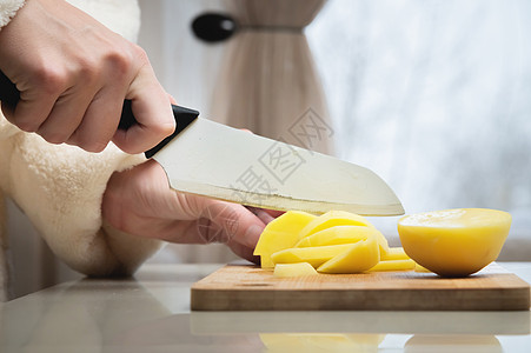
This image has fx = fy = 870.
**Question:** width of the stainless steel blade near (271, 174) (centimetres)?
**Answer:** about 4.9 cm

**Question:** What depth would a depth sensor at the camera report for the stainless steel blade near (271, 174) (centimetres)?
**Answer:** about 62.6 cm

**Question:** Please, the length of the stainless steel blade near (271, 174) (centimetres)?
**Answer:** about 17.5 cm

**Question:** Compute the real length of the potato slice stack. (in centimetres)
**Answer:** about 10.6 cm

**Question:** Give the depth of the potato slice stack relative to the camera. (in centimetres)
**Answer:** about 59.3 cm

